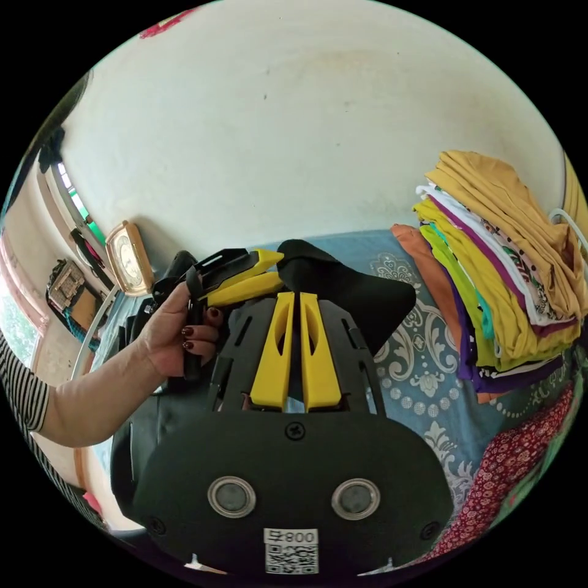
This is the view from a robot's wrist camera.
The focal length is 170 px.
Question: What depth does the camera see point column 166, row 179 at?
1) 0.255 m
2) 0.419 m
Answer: 2)

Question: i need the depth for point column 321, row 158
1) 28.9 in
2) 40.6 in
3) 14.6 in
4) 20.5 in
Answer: 3)

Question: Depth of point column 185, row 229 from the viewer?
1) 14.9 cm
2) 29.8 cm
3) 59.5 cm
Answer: 3)

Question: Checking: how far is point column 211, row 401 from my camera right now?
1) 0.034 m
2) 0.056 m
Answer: 2)

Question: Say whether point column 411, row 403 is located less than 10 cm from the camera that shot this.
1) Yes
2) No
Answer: 2)

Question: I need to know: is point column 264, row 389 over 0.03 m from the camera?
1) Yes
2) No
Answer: 1)

